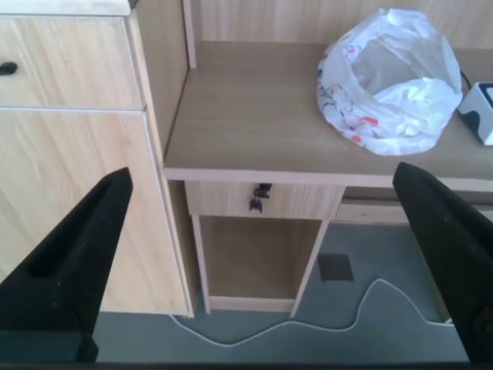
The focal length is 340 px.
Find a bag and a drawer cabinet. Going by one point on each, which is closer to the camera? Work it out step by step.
Bag: pixel (390, 67), depth ≈ 65.2 cm
Drawer cabinet: pixel (25, 154), depth ≈ 51.0 cm
Depths: 51.0 < 65.2
Answer: drawer cabinet
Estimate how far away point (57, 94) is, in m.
0.430
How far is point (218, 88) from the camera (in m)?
0.652
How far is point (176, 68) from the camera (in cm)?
58.3
